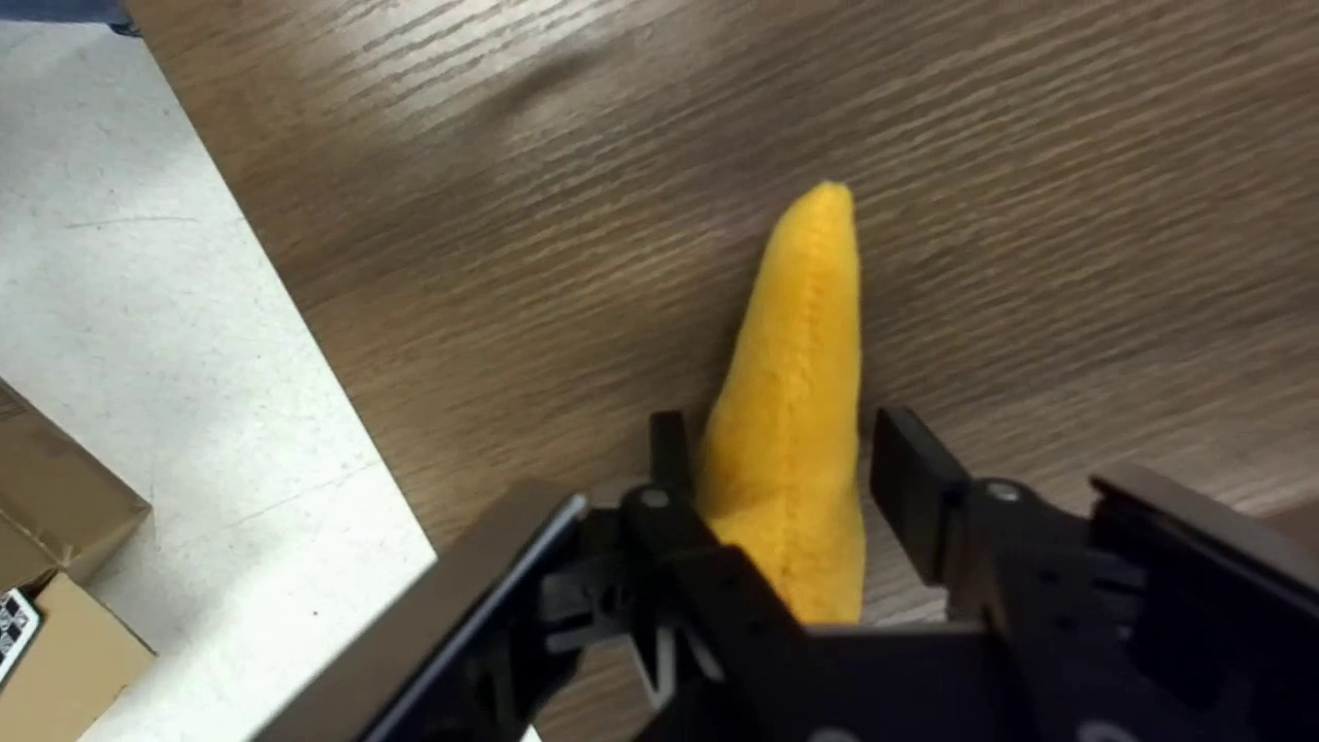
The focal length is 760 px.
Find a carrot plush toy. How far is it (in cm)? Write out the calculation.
Location: (776, 462)
Endpoints: (716, 405), (858, 402)
Apparent size = √((858 - 716)² + (405 - 402)²) = 142 px
Physical size ≈ 2.9 cm
Distance from the camera = focal length · physical size / apparent size = 760 · 2.9 / 142 = 15.5 cm
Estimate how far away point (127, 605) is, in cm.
103.2
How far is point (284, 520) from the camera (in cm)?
98.0
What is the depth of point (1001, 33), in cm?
15.5
